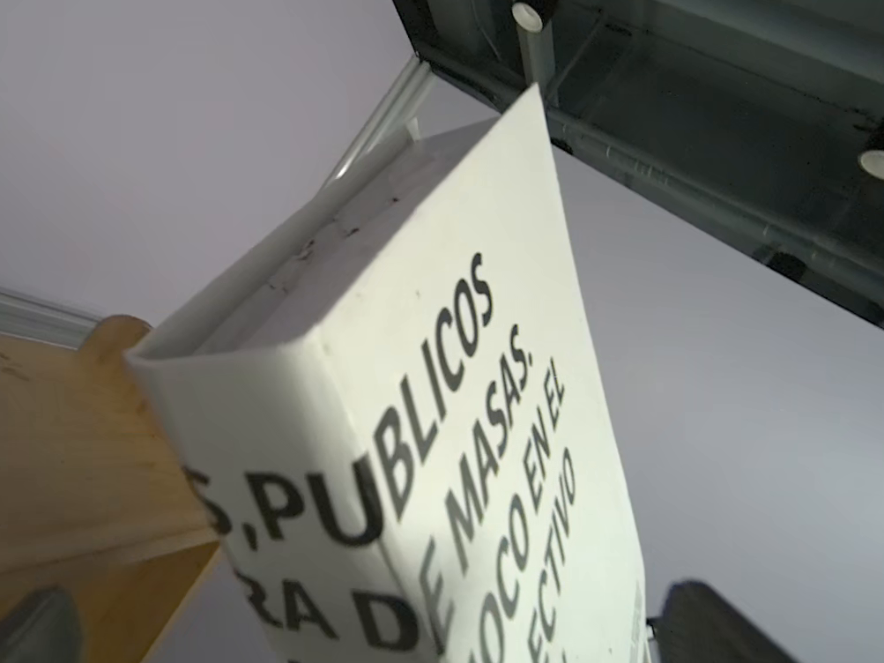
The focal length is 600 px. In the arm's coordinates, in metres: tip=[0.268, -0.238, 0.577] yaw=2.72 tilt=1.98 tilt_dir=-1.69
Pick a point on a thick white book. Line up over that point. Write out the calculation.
Thick white book: pixel (373, 382)
Where the gripper would land: (352, 628)
Offset right in the image ≈ -0.019 m (measured in the arm's xy plane; from this camera angle, the point appears right of the landing spot)
Offset up in the image ≈ -0.005 m (measured in the arm's xy plane; from this camera angle, the point appears above the landing spot)
Image right, in the arm's axes = (cos(yaw), sin(yaw)) = (cos(2.72), sin(2.72)) = (-0.912, 0.409)
Image up, in the arm's axes = (-sin(yaw), cos(yaw)) = (-0.409, -0.912)
Move = offset right · image right + offset up · image up = -0.019 · (-0.912, 0.409) + (-0.005) · (-0.409, -0.912) = (0.019, -0.003) m
Target = tip + move = (0.268, -0.238) + (0.019, -0.003) = (0.287, -0.241) m
Distance to move = √(0.019² + (-0.003)²) = 0.019 m
Lined up to begin with (within 0.02 m)? 0.019 < 0.02, so yes
